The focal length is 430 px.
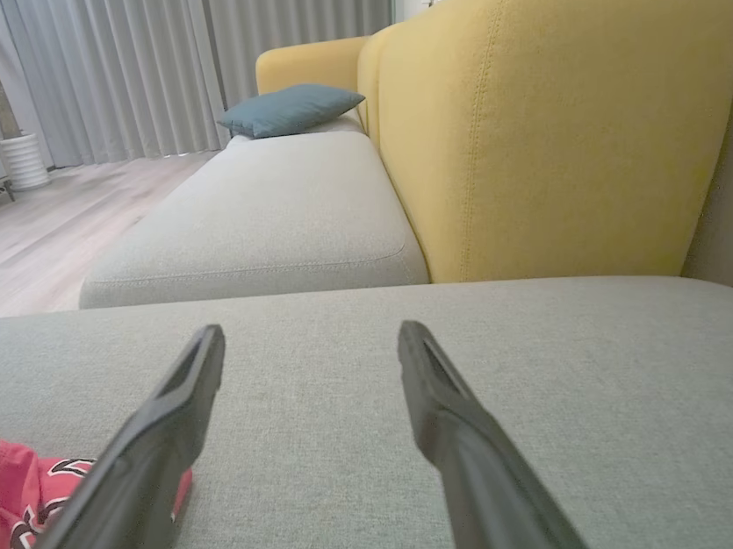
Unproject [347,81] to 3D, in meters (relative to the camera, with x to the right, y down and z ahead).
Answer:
(-0.124, -1.159, 2.670)

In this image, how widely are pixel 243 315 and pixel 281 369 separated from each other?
4.61 inches

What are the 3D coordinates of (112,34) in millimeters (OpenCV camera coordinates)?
(-1996, -1910, 3248)

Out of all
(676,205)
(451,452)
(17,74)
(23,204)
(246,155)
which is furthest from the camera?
(17,74)

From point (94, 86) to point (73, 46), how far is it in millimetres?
322

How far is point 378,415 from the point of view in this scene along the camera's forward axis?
285mm

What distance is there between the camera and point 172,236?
69.8 centimetres

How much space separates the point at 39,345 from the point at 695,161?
0.740 metres

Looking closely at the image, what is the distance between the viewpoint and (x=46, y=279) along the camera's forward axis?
1440 millimetres

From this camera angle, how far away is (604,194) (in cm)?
54.3

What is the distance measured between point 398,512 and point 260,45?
381.6 centimetres

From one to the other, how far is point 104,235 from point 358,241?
1.664m

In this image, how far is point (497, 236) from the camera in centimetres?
57.2

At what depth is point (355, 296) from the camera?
45.6 cm

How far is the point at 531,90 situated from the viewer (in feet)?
1.632

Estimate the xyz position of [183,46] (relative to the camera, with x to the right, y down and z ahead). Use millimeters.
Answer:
(-1443, -1802, 3330)

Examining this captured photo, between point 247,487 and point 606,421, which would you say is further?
point 606,421

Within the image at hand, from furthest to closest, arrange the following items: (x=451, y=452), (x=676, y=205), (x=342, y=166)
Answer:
(x=342, y=166) > (x=676, y=205) > (x=451, y=452)

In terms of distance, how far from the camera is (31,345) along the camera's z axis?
1.277 ft

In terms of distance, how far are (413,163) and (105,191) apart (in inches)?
100.89

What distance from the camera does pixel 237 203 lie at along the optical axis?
800mm

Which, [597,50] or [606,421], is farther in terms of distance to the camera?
[597,50]

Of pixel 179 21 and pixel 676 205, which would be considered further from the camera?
pixel 179 21
